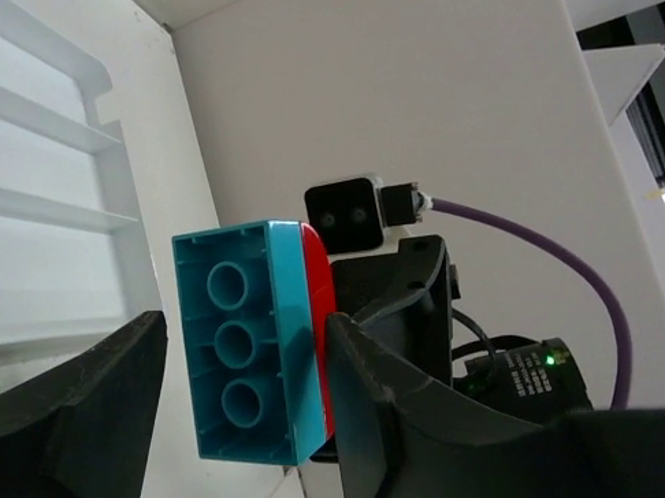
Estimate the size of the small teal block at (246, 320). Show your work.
Actual size ≈ 6.3 cm
Edges: (235, 228), (264, 463)
Apparent size = √((264 - 235)² + (463 - 228)²) = 237 px
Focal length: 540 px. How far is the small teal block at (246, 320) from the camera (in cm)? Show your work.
Distance = focal length · actual size / apparent size = 540 · 6.3 / 237 = 14.4 cm
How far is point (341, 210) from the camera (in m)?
0.302
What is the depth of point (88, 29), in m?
0.587
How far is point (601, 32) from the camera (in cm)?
322.5
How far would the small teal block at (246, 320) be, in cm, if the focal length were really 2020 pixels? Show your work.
Distance = focal length · actual size / apparent size = 2020 · 6.3 / 237 = 53.7 cm
